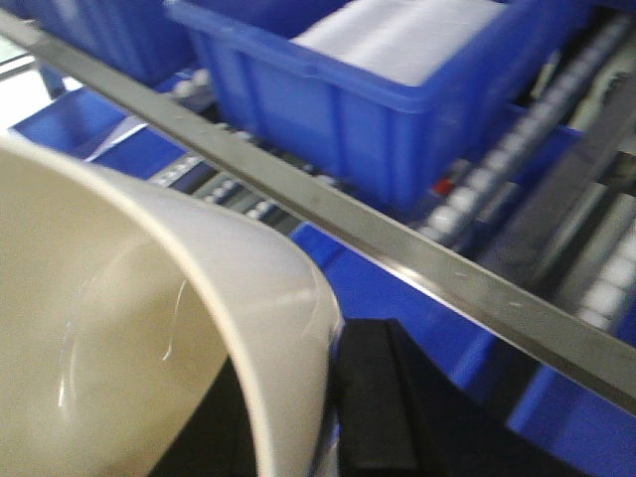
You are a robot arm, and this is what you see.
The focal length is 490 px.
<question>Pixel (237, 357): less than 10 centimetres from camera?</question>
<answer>yes</answer>
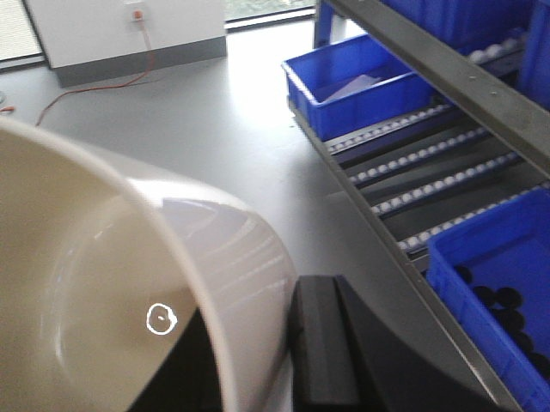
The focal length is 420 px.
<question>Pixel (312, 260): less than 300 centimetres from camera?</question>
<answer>yes</answer>
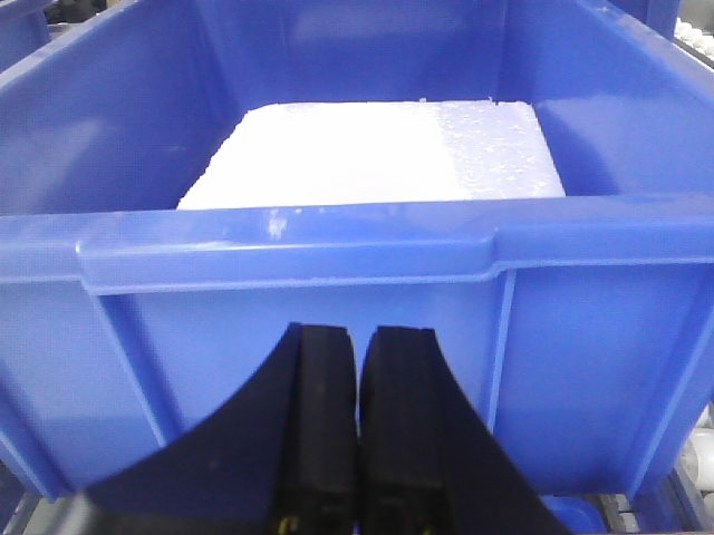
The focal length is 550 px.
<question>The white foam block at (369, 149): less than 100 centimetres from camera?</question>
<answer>yes</answer>
